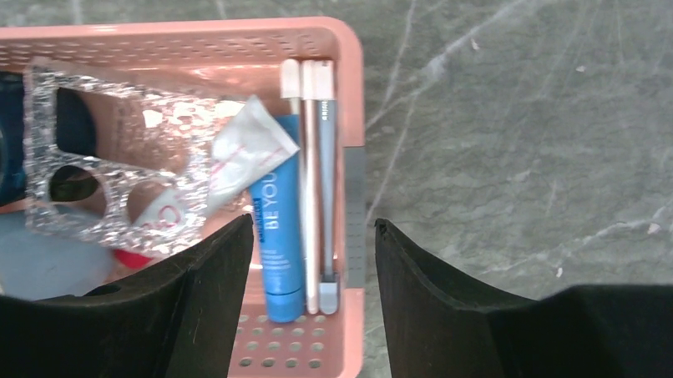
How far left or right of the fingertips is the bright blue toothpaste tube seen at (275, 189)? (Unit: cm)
2.9 cm to the left
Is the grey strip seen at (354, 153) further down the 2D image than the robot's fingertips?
No
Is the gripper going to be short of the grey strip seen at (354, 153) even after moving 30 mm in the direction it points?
Yes
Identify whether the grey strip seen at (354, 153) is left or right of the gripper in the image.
Right
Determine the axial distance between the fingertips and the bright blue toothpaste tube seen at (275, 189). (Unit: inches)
Around 3.0 in
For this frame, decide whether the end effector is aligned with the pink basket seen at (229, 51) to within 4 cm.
No
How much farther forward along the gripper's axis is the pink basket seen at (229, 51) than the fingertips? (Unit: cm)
Around 12.7 cm
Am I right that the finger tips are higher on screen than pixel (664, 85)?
No
